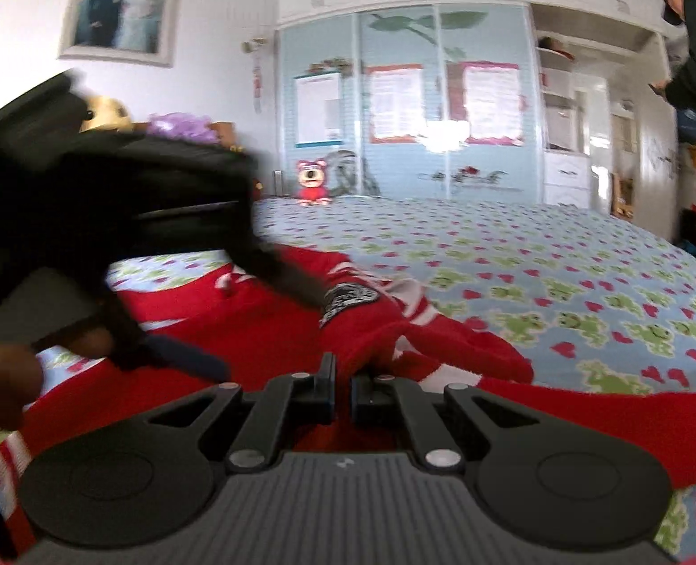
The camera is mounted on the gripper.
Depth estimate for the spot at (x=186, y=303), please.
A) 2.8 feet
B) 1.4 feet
B
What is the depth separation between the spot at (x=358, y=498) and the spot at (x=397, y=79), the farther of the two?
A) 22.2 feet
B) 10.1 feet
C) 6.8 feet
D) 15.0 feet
C
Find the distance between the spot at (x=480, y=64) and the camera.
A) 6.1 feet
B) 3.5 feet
A
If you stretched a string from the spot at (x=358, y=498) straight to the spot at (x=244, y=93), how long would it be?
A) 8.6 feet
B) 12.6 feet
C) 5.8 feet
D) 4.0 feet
A
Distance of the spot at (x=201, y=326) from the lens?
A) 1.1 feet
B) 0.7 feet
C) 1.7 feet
A
